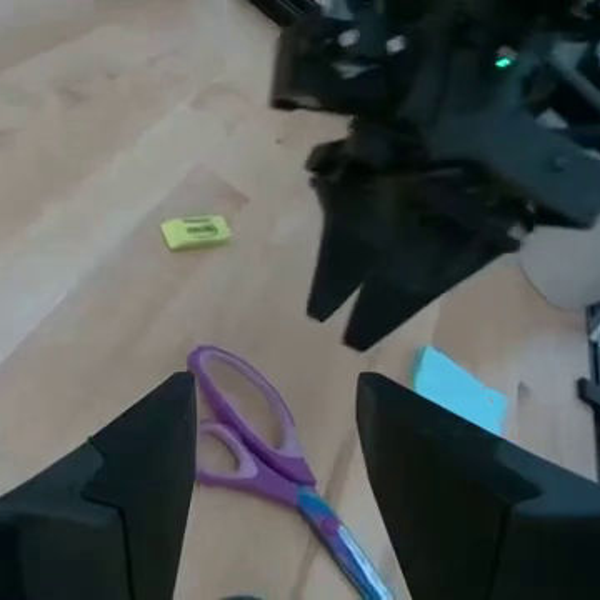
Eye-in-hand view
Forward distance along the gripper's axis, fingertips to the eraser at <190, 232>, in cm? Approximately 26 centimetres.
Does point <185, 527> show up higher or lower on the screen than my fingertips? In the photo, point <185, 527> appears lower than the fingertips.
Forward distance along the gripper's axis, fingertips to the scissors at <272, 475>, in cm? Approximately 15 centimetres.
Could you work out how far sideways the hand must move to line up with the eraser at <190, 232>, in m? From here, 0.04 metres to the left.
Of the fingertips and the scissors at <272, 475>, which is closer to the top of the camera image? The fingertips are nearer the top of the camera image than the scissors at <272, 475>.
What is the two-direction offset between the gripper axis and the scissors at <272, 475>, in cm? It's 1 centimetre to the right and 13 centimetres down in the gripper's frame.
